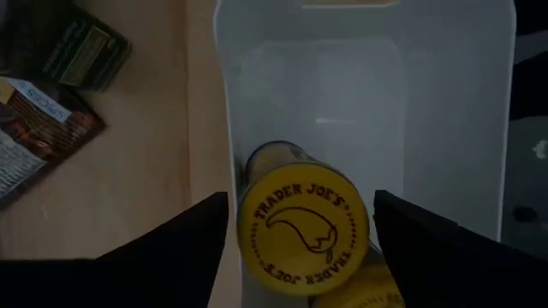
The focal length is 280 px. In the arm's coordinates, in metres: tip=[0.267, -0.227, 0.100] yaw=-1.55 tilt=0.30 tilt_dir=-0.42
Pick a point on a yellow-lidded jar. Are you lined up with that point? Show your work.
Yellow-lidded jar: at (301, 228)
Spot straight below the gripper: (301, 204)
Gap right in the picture ≈ -0.002 m
Gap up in the picture ≈ -0.006 m
Picture right, in the arm's axes = (cos(yaw), sin(yaw)) = (cos(-1.55), sin(-1.55)) = (0.021, -1.000)
Picture up, in the arm's axes = (-sin(yaw), cos(yaw)) = (1.000, 0.021)
Move = gap right × picture right + gap up × picture up = -0.002 × (0.021, -1.000) + (-0.006) × (1.000, 0.021) = (-0.006, 0.002) m
Goal = tip + move = (0.267, -0.227) + (-0.006, 0.002) = (0.261, -0.225) m
Length of the move = √((-0.006)² + 0.002²) = 0.006 m
Lined up (within 0.02 m)? 0.006 < 0.02, so yes
